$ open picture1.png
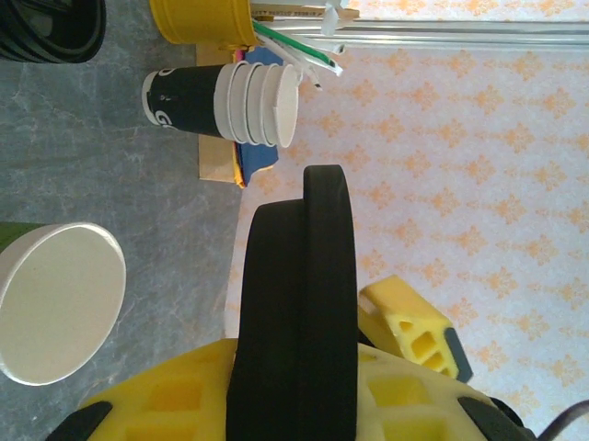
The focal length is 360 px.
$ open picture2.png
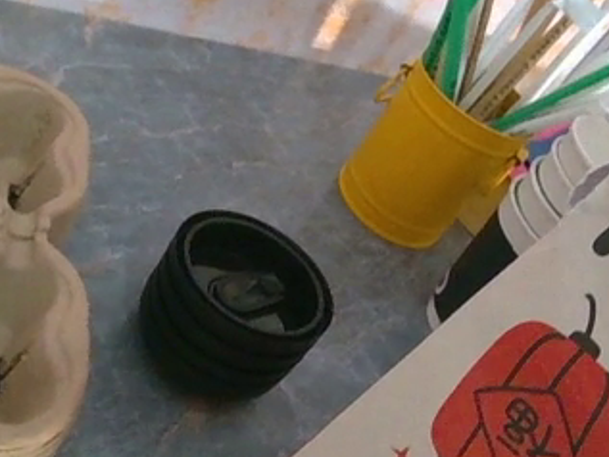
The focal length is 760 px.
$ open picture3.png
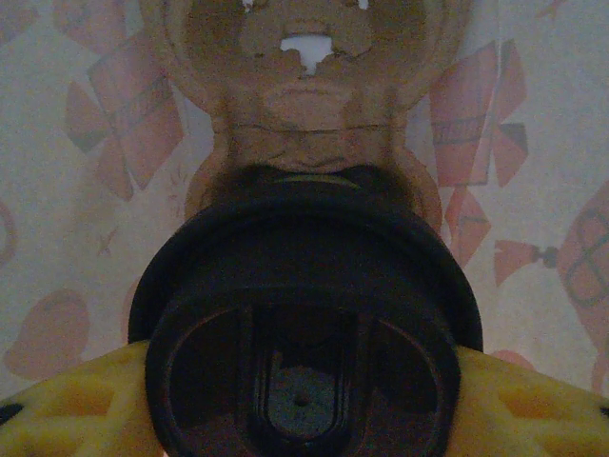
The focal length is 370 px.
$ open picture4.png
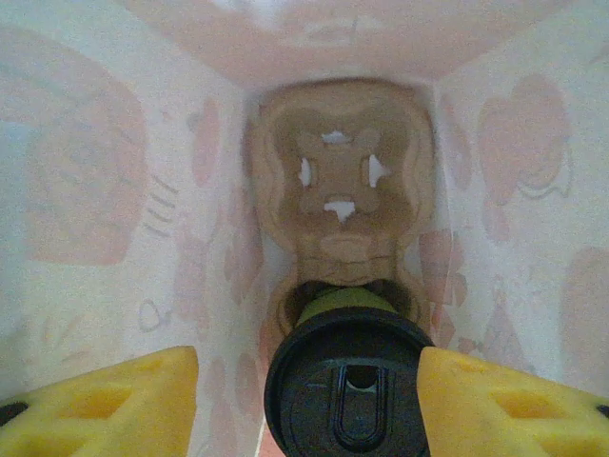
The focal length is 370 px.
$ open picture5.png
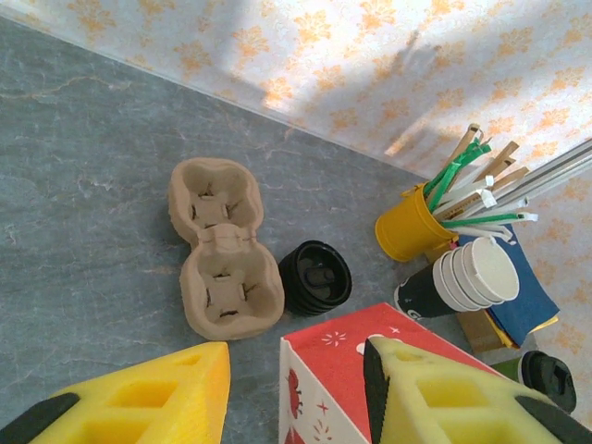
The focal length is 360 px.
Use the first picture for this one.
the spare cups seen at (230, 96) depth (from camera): 14.3 inches
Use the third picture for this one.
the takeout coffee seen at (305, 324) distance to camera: 3.1 inches
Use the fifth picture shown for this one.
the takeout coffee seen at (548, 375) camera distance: 19.1 inches
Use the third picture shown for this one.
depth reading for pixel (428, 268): 3.3 inches
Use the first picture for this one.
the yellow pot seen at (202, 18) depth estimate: 15.4 inches
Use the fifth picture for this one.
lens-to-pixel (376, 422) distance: 3.2 inches
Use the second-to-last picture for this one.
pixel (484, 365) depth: 3.1 inches
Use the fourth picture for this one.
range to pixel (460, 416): 2.7 inches
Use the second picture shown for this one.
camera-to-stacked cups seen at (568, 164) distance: 16.9 inches
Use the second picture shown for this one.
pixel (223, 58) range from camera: 24.8 inches
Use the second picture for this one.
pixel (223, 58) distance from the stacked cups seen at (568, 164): 12.2 inches
